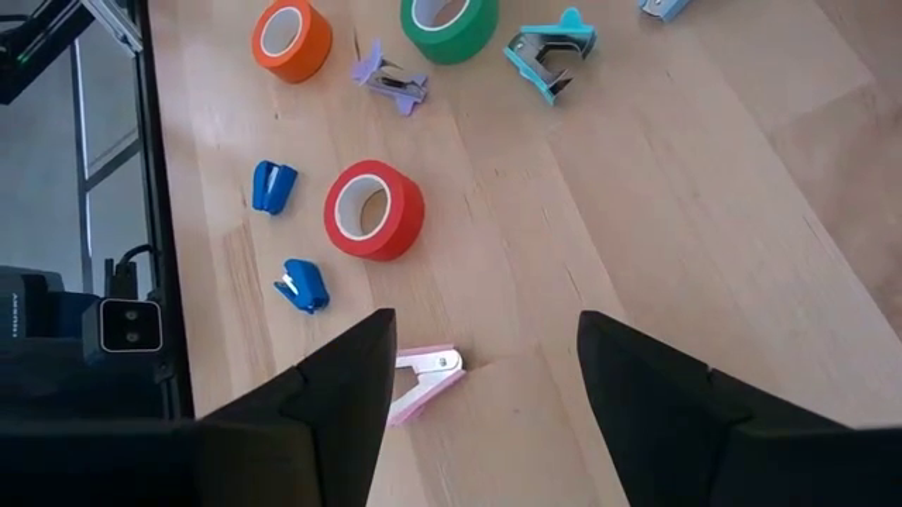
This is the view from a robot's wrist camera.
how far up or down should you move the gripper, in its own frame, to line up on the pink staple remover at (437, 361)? It's 9.3 cm down in the gripper's frame.
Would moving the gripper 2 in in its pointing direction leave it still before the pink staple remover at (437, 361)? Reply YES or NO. YES
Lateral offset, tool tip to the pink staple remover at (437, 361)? 1.8 cm left, roughly.
